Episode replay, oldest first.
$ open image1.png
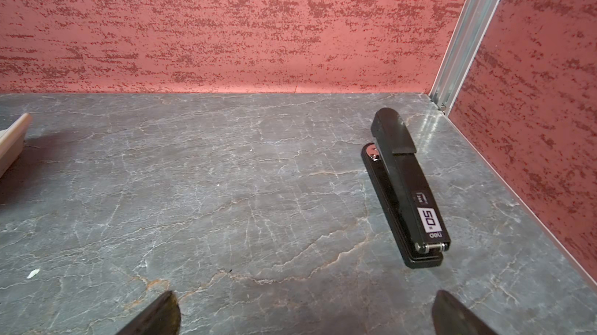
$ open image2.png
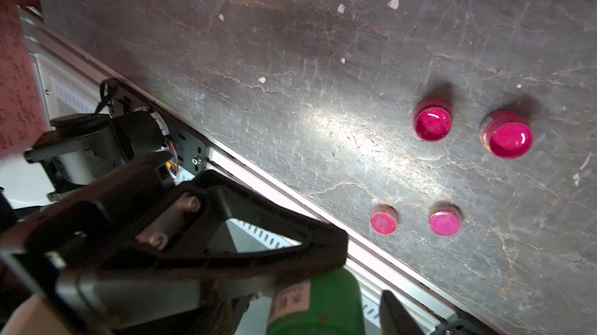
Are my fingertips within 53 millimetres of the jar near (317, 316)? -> Yep
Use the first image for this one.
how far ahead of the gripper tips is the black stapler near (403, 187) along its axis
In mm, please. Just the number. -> 124
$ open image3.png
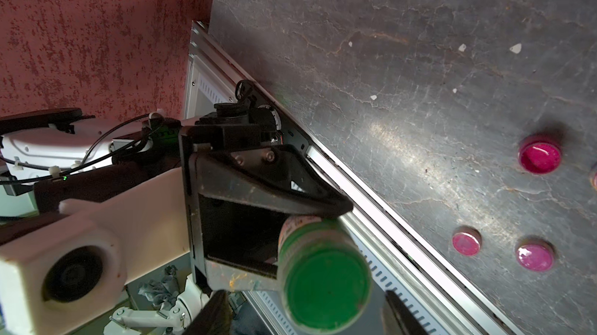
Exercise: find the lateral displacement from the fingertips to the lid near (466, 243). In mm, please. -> 205 to the right
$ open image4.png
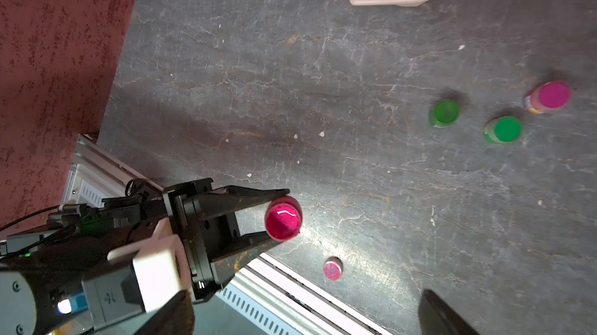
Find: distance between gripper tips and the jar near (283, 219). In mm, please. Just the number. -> 111
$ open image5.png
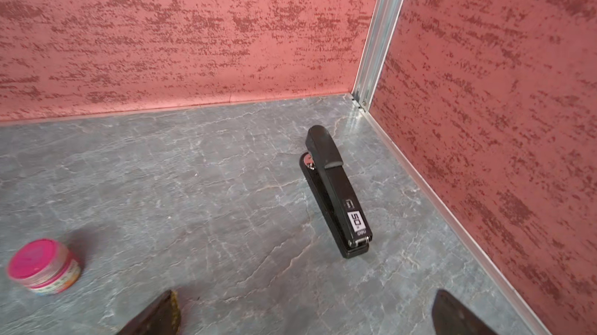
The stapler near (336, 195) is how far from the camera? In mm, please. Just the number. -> 268
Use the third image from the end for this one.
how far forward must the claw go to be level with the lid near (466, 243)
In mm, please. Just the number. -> 185
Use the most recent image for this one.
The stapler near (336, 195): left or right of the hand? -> right
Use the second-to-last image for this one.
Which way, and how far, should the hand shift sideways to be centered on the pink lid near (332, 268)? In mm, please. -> 41 to the right
